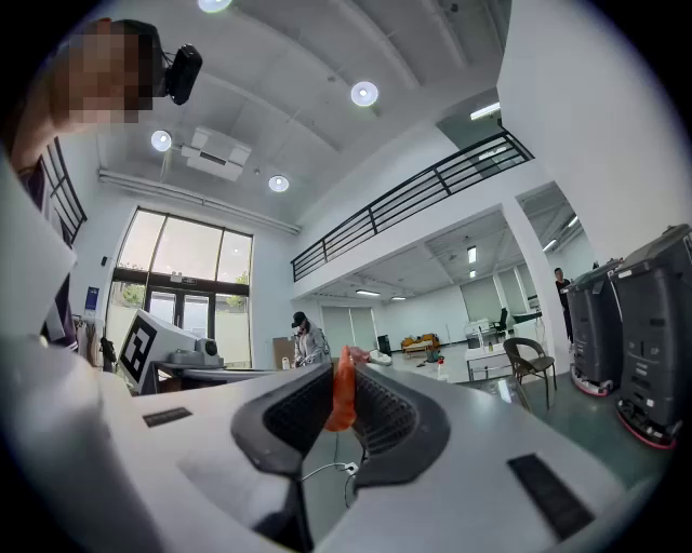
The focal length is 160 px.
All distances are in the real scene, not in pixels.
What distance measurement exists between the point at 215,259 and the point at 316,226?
278.9cm

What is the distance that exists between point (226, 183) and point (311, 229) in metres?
2.836

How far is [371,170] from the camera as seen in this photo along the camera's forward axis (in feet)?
10.902

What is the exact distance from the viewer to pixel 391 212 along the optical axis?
289.4cm

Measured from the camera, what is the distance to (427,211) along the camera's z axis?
226.1 cm

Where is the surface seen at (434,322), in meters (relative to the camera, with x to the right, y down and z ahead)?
(3.618, 1.670, 6.194)

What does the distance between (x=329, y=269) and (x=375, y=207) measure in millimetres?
1640

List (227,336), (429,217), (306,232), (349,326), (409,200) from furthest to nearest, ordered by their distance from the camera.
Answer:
1. (349,326)
2. (306,232)
3. (227,336)
4. (409,200)
5. (429,217)

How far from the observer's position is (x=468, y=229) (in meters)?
2.562

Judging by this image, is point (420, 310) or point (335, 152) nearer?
point (335, 152)

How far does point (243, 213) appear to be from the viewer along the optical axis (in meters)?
3.852

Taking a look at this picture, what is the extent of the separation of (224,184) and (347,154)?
3452 mm

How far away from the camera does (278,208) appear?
184.95 inches

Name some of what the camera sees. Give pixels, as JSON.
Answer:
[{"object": "orange shrimp", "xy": [342, 390]}]

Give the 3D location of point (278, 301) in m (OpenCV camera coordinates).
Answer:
(-1.837, 0.536, 4.207)

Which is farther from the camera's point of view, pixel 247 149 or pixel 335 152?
pixel 335 152

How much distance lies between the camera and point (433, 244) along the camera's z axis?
3037mm

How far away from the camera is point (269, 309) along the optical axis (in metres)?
3.975
